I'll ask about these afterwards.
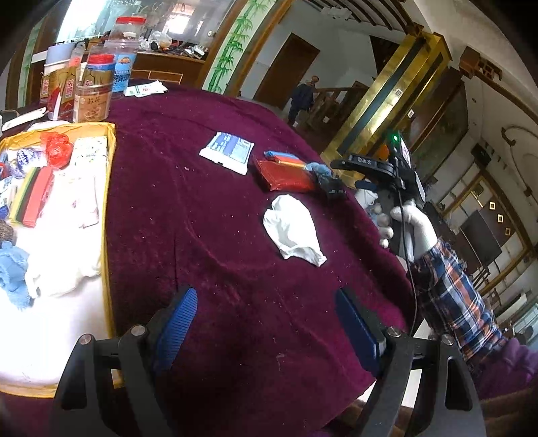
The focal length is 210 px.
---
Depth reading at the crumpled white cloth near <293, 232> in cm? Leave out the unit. 26.8
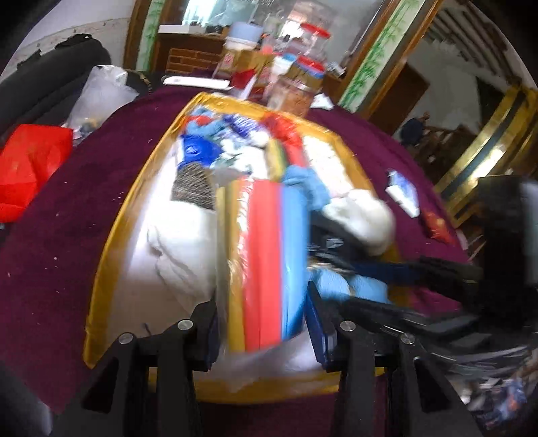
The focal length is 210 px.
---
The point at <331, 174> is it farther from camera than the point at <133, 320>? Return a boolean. True
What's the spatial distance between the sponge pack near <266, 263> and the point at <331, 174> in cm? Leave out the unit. 18.9
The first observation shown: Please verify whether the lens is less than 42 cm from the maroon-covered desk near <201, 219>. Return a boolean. True
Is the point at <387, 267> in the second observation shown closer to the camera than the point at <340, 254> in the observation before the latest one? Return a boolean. True
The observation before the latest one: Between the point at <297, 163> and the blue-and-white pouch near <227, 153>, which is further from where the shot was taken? point at <297, 163>
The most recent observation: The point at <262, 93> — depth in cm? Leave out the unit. 35.7
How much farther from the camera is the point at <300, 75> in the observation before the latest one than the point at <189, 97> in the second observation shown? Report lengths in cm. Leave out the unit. 350.4
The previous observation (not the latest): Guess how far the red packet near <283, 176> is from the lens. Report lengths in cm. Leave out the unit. 35.1
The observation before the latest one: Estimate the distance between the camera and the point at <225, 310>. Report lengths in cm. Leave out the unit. 17.3
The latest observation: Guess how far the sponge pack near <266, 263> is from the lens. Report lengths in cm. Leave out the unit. 9.3
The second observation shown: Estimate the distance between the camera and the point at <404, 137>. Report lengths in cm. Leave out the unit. 250.1
